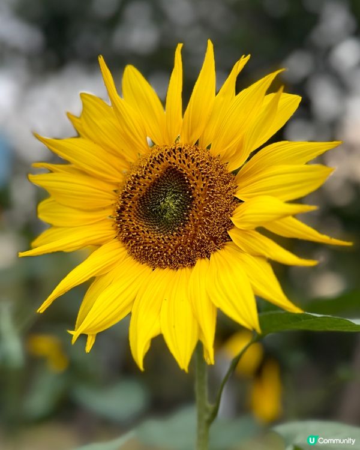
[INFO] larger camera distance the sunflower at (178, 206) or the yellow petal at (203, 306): sunflower
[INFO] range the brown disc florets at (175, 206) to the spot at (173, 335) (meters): 0.086
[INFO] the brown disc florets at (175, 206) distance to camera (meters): 0.457
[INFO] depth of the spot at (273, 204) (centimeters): 38.3
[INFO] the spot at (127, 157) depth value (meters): 0.464
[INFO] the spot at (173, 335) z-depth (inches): 15.5
